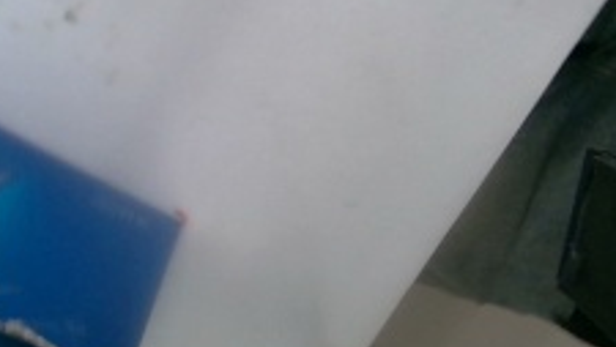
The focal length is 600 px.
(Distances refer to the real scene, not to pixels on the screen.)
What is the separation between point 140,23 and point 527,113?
225 millimetres

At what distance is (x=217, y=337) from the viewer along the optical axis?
38.3 cm

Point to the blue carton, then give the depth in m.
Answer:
[39,236], 0.256 m

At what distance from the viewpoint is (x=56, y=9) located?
1.040 feet

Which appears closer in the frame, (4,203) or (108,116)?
(4,203)

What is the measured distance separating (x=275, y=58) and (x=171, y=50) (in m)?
0.060

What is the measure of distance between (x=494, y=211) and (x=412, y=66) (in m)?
0.244

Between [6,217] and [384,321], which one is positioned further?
[384,321]

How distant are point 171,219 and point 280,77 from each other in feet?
0.350

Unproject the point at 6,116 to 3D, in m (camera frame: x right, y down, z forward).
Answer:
(-0.179, -0.034, 0.331)

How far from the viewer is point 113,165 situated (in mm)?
345

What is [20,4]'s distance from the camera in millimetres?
314

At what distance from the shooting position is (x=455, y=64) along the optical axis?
0.348 m

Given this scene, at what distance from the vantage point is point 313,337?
0.388 meters

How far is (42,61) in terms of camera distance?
32.4 centimetres

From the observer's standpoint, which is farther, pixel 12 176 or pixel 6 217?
pixel 12 176

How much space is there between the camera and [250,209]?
0.361 metres

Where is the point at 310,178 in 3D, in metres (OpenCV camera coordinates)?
(0.000, 0.003, 0.359)
